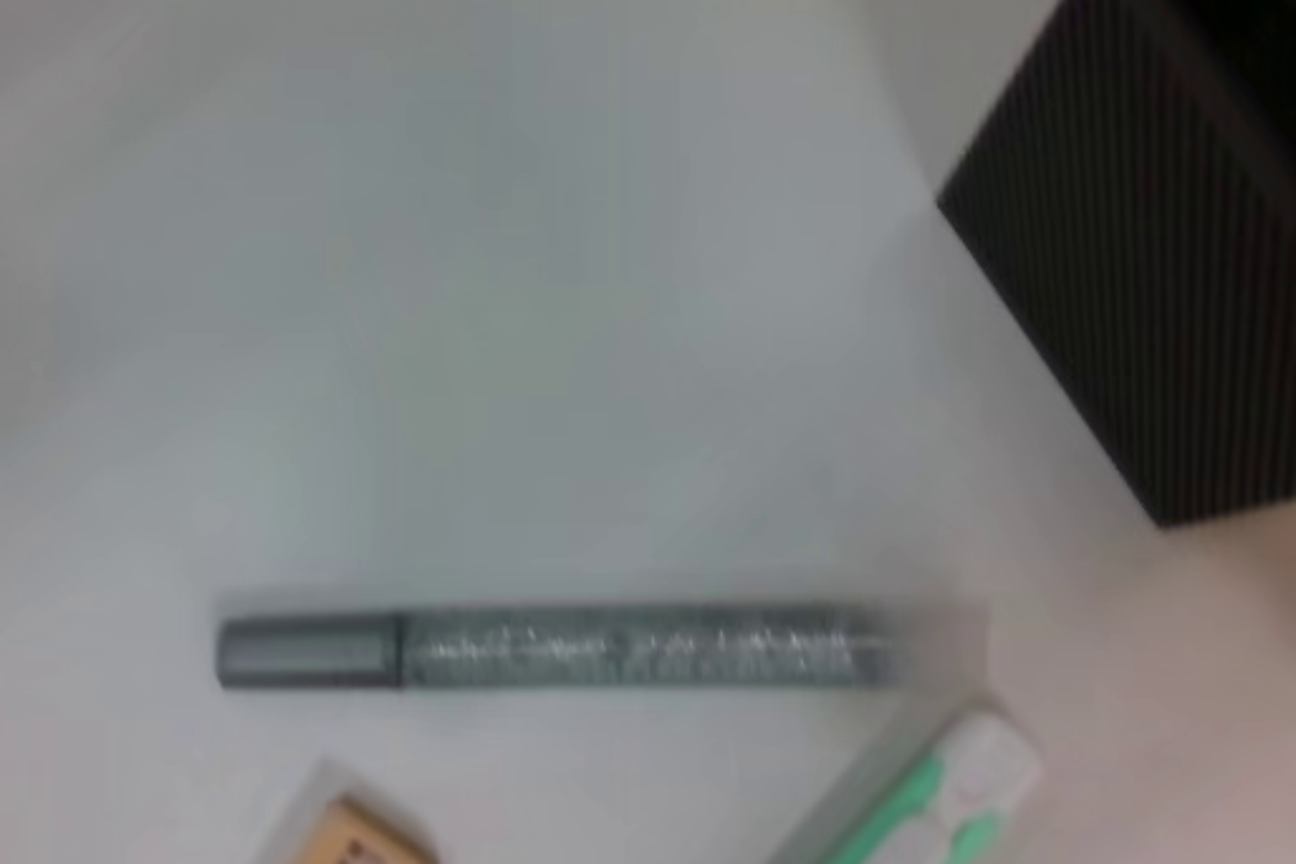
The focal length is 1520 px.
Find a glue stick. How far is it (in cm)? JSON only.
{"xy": [567, 650], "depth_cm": 26.1}
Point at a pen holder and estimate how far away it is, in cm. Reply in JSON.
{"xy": [1170, 281], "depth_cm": 21.0}
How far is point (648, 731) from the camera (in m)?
0.266
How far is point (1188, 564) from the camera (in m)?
0.263
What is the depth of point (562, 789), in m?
0.265
